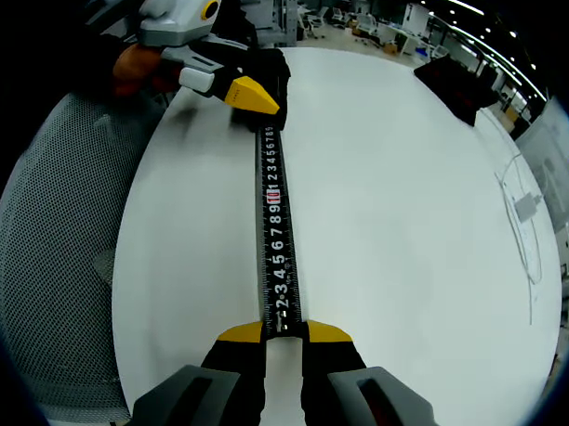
[request] What's the depth to the blade @ (271, 229)? Round it.
[reply] around 13 cm
[request] Camera distance of the surface at (251, 144)? Round it.
[reply] around 20 cm
[request] Say the depth of the surface at (278, 173). Round it.
[reply] around 15 cm
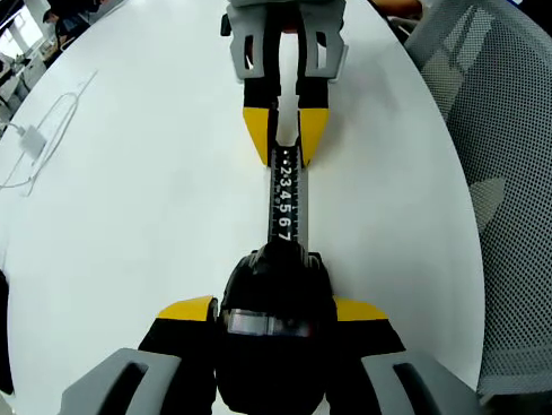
[request] What's the depth to the case @ (273, 327)? Round it.
[reply] around 8 cm
[request] Camera distance of the blade @ (282, 204)? Round it.
[reply] around 18 cm
[request] Say the depth of the surface at (408, 109). Round it.
[reply] around 21 cm
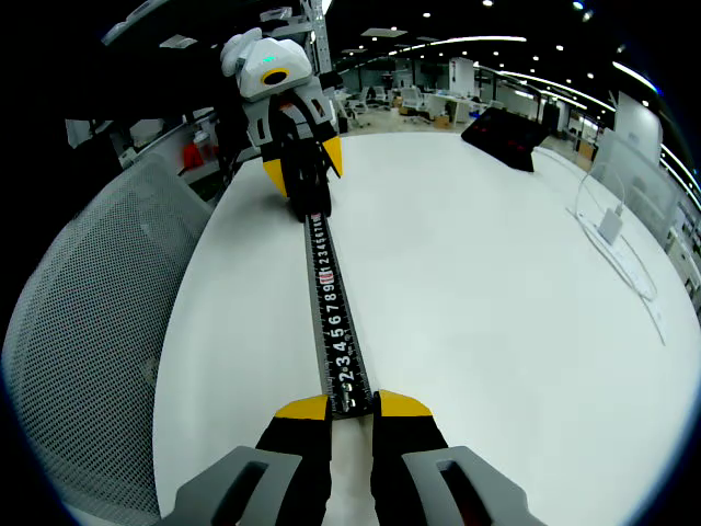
[request] What's the depth to the blade @ (330, 308)? Round it.
[reply] around 16 cm
[request] Camera distance of the surface at (298, 367)? Round it.
[reply] around 14 cm
[request] Say the depth of the surface at (253, 403). Round it.
[reply] around 13 cm
